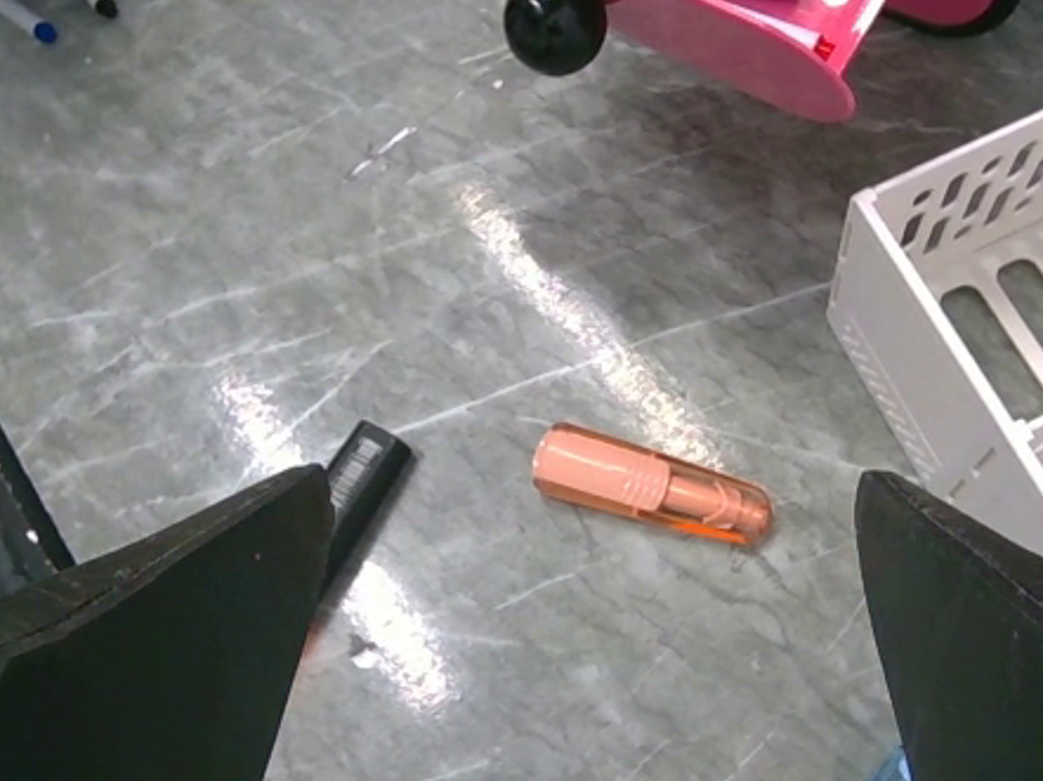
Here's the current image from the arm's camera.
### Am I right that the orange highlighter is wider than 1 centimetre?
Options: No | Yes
Yes

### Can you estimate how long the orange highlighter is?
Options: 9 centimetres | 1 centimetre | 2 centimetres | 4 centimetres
9 centimetres

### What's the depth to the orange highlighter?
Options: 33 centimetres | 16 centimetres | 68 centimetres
33 centimetres

